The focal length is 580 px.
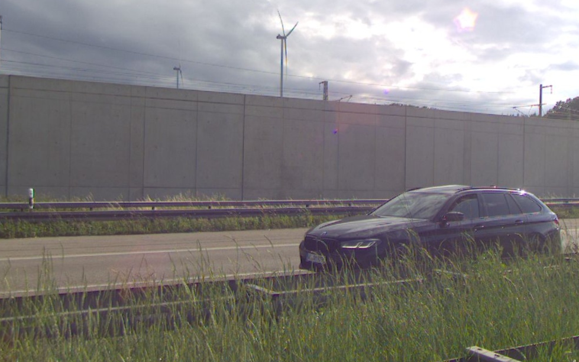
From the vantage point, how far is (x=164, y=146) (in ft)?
82.4

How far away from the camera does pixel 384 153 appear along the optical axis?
31.6 meters

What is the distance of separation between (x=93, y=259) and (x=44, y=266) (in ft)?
2.96

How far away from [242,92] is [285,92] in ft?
7.50

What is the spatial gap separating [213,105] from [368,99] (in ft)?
29.6

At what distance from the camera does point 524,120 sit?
124ft

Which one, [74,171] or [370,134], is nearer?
[74,171]

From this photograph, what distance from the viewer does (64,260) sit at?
1050cm

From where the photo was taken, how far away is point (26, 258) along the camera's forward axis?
10.9 metres

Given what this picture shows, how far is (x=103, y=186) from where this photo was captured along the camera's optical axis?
23.8 meters

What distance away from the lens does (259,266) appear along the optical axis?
9955 mm

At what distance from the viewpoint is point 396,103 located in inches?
1260

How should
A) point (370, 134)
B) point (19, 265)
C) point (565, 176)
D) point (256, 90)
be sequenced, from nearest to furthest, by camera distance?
point (19, 265)
point (256, 90)
point (370, 134)
point (565, 176)

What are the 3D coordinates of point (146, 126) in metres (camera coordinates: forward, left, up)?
(24.69, 6.08, 2.23)

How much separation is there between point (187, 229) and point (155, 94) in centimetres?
886

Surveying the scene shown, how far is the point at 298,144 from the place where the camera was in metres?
28.7

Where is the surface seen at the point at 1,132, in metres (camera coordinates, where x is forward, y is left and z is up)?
(21.78, 10.90, 1.76)

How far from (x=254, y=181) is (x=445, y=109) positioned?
13.1 metres

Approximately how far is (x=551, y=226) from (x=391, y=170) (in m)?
26.0

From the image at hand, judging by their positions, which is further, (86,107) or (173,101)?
(173,101)

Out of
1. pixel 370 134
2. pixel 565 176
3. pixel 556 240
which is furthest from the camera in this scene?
pixel 565 176

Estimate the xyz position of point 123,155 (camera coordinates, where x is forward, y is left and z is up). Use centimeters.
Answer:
(2419, 694, 100)
